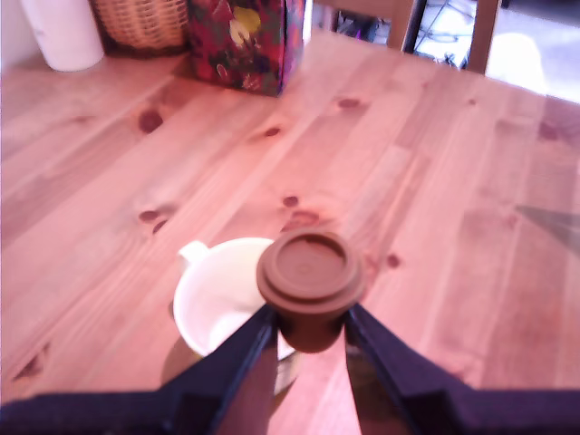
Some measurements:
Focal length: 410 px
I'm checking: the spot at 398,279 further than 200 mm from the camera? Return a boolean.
True
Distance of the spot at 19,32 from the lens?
The depth is 491 mm.
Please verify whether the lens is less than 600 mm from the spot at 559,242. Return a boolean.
True
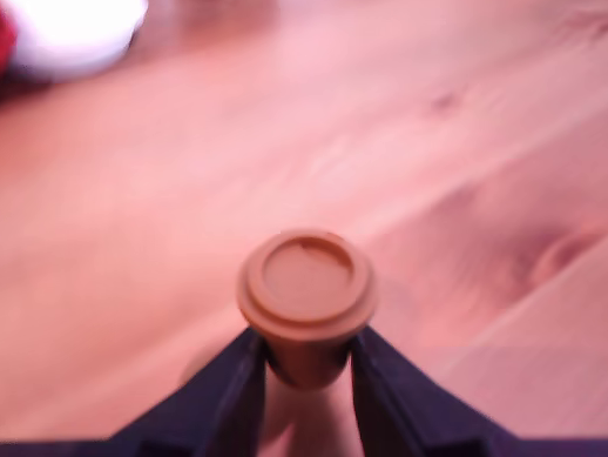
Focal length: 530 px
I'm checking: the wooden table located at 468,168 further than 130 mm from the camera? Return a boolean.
True
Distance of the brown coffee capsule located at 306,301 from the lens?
The depth is 111 mm.
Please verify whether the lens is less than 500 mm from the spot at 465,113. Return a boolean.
True
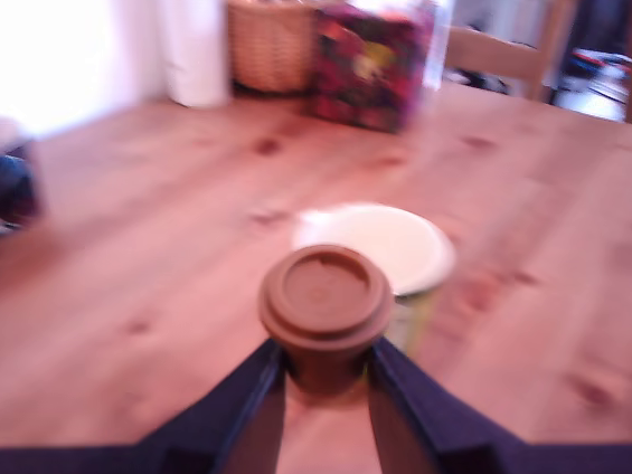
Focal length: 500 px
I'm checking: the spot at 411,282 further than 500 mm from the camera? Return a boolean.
False
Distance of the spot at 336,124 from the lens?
The depth is 595 mm.
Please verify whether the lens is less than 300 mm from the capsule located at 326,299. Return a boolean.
True
